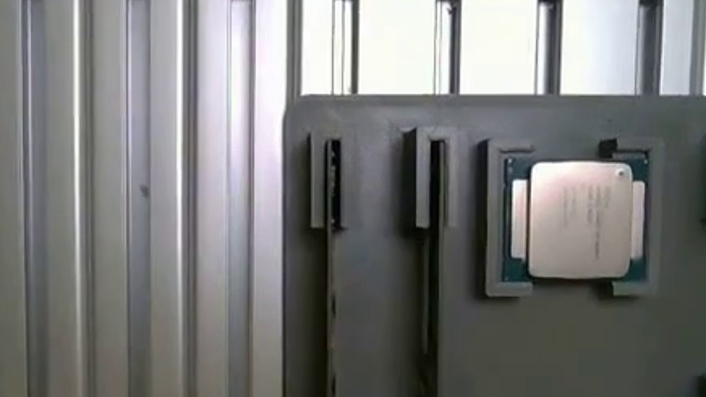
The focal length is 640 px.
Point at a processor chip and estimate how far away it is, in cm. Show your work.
Location: (578, 217)
Edge pixels: (580, 161), (580, 277)
Size in the image = 277 - 161 = 116 px
Physical size: about 4.2 cm
Depth = focal length * physical size / size in the image = 640 * 4.2 / 116 = 23.2 cm
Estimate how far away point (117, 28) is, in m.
0.247
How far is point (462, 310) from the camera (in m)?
0.245
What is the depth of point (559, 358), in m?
0.246
